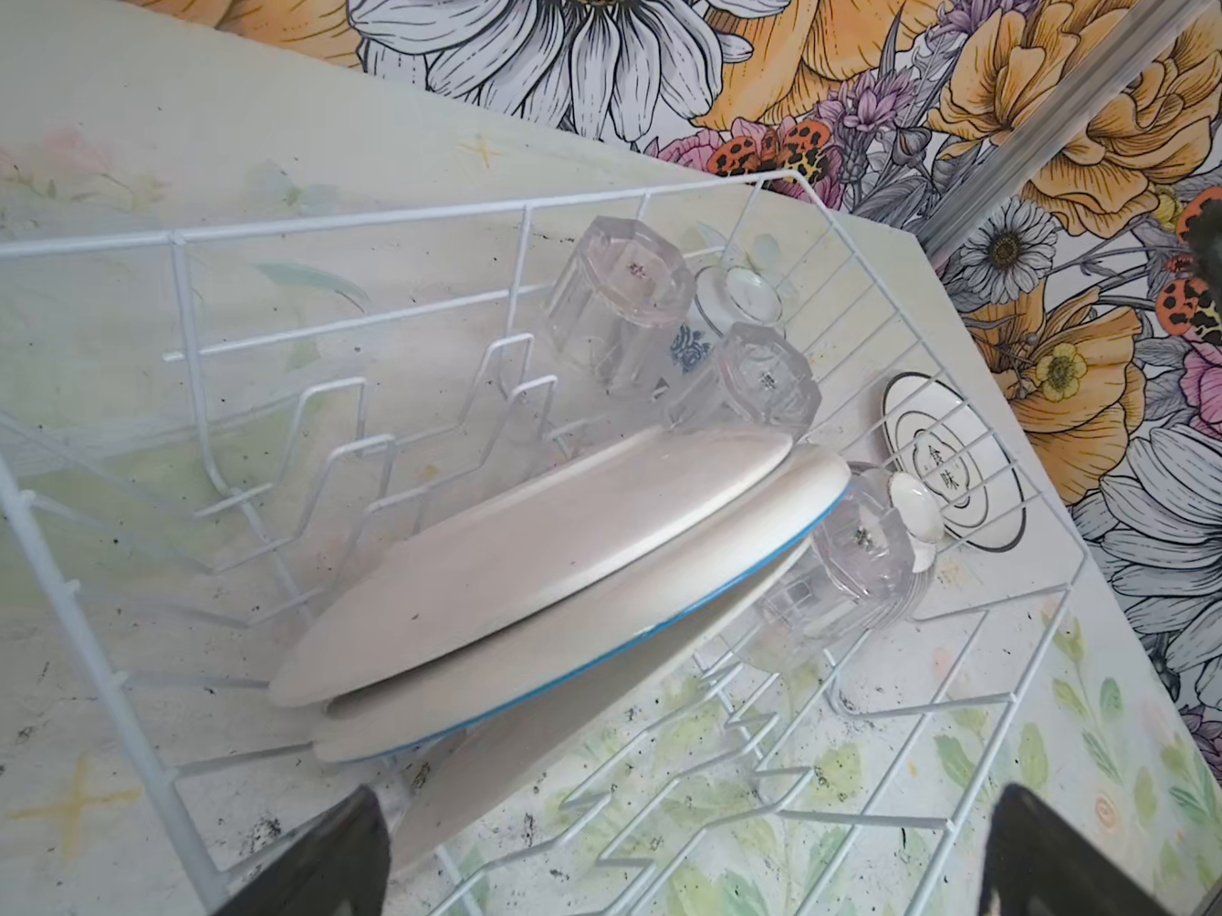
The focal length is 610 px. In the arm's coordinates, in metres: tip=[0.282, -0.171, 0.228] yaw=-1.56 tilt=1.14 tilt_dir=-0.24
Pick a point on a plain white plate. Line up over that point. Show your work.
Plain white plate: pixel (455, 690)
Where the gripper would land: (430, 901)
Offset right in the image: about -0.029 m (as if seen from straight overhead; perspective puts the point's pixel right of the landing spot)
Offset up in the image: about 0.033 m
Image right, in the arm's axes = (cos(yaw), sin(yaw)) = (cos(-1.56), sin(-1.56)) = (0.011, -1.000)
Image up, in the arm's axes = (-sin(yaw), cos(yaw)) = (1.000, 0.011)
Move = offset right * image right + offset up * image up = -0.029 * (0.011, -1.000) + 0.033 * (1.000, 0.011) = (0.033, 0.029) m
Target = tip + move = (0.282, -0.171) + (0.033, 0.029) = (0.315, -0.142) m
Length of the move = sqrt(0.033^2 + 0.029^2) = 0.044 m
Lined up before moving (within 0.02 m)? 0.044 >= 0.02, so no
